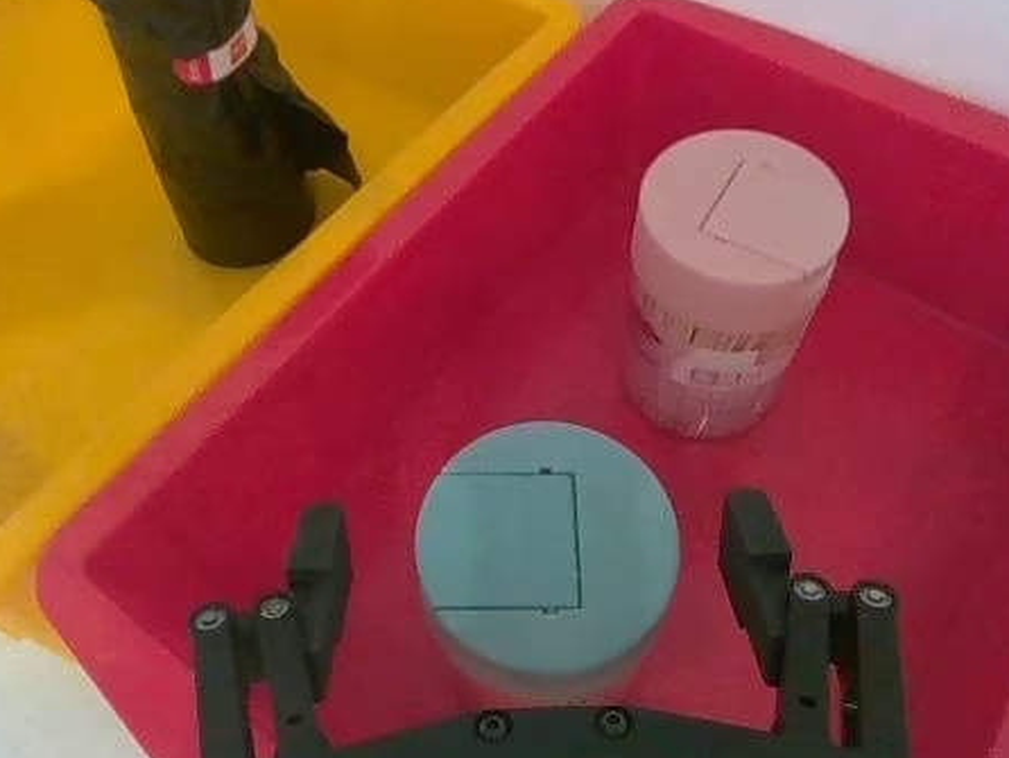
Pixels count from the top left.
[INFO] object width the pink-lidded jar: 4.6cm
